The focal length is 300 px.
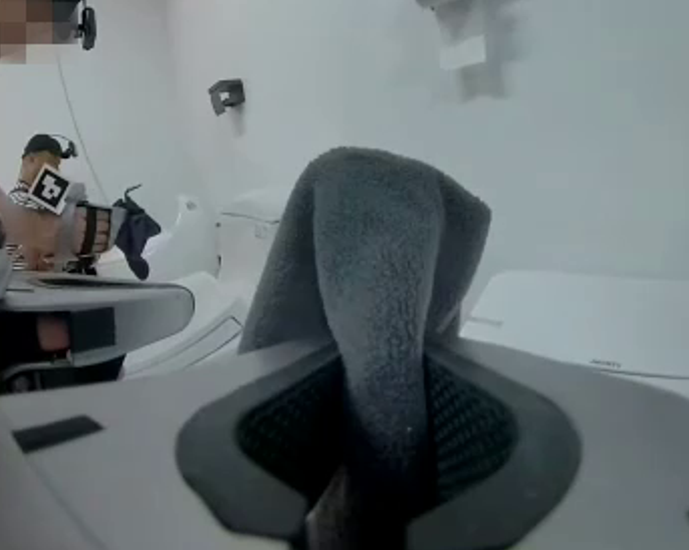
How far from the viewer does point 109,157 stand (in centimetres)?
162.1

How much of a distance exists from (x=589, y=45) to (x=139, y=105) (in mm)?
2380

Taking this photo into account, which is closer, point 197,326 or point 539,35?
point 539,35

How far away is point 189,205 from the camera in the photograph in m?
1.452

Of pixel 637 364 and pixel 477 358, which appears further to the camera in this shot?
pixel 637 364

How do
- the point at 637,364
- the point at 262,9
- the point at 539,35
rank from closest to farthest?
the point at 637,364 < the point at 539,35 < the point at 262,9

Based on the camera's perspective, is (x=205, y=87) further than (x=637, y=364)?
Yes

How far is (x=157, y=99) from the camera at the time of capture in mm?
1713

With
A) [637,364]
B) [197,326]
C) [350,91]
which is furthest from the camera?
[350,91]

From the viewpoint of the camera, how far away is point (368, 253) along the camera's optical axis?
9.6 cm

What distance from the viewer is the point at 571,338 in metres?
0.322

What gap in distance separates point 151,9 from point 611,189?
9.228 feet

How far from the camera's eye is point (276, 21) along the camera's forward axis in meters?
0.788

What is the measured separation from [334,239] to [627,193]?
1.837 ft

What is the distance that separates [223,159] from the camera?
4.874ft

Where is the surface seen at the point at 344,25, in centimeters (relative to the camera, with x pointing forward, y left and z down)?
(61.3, 1.6, -63.9)

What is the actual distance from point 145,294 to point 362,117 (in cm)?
71.6

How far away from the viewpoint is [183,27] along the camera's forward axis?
1362 mm

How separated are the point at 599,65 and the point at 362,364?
0.565 meters

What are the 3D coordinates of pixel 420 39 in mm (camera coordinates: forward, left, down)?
(498, -156, -493)

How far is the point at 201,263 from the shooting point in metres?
1.541

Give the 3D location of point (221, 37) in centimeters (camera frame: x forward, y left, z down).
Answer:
(107.8, 60.9, -104.5)

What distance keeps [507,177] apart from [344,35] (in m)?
0.562
